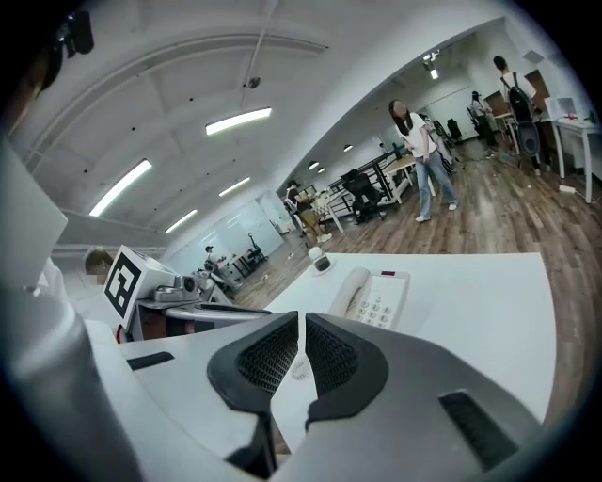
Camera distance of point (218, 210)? Close to 4.55 meters.
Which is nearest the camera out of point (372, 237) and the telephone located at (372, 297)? The telephone located at (372, 297) is in front.
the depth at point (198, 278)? Roughly 2.69 meters.
